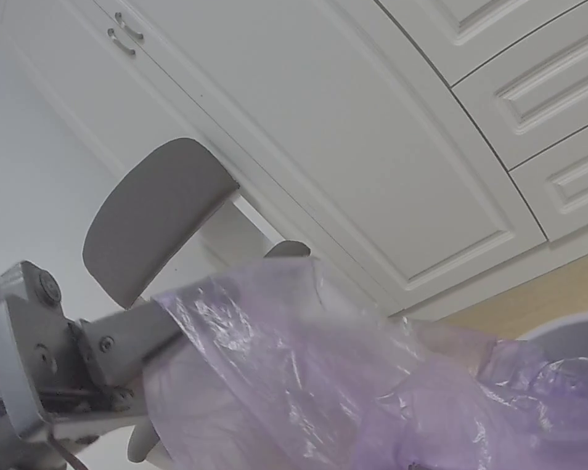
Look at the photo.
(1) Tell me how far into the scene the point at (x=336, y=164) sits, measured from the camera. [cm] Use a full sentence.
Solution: Measured from the camera, the point at (x=336, y=164) is 66.0 cm away.
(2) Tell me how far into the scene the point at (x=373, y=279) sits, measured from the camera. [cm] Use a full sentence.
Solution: Measured from the camera, the point at (x=373, y=279) is 77.4 cm away.
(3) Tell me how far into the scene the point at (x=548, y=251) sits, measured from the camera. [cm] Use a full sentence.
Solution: Measured from the camera, the point at (x=548, y=251) is 53.0 cm away.
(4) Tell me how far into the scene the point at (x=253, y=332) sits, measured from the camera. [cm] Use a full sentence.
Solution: Measured from the camera, the point at (x=253, y=332) is 13.6 cm away.
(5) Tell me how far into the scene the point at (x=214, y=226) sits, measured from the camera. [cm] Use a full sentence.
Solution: Measured from the camera, the point at (x=214, y=226) is 90.7 cm away.
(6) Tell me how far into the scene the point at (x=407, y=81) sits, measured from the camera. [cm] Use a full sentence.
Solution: Measured from the camera, the point at (x=407, y=81) is 51.7 cm away.
